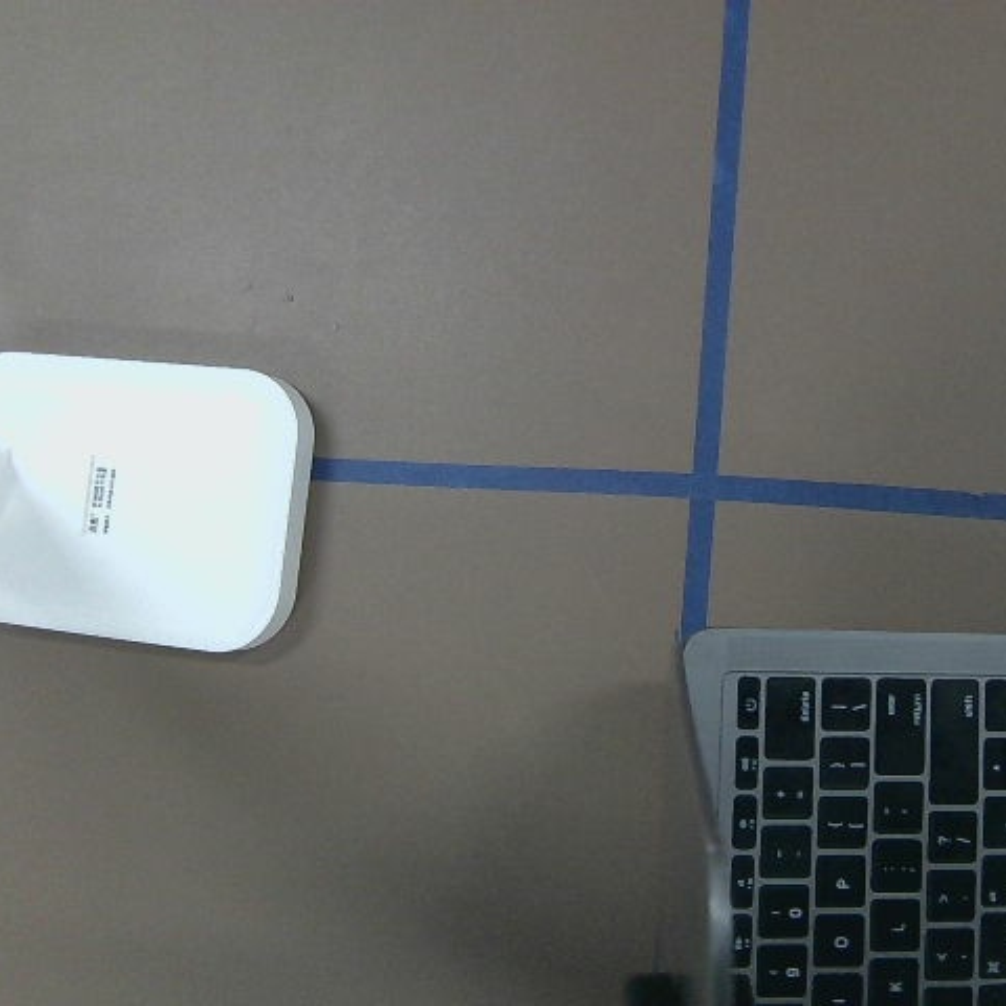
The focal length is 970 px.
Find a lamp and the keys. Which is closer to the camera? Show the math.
Lamp: at (181, 451), depth ~ 41.5 cm
Keys: at (895, 864), depth ~ 35.7 cm
Compare the depths: 35.7 < 41.5
Closer: keys
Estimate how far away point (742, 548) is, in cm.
38.4
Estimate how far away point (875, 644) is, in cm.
36.8
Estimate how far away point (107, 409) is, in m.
0.422
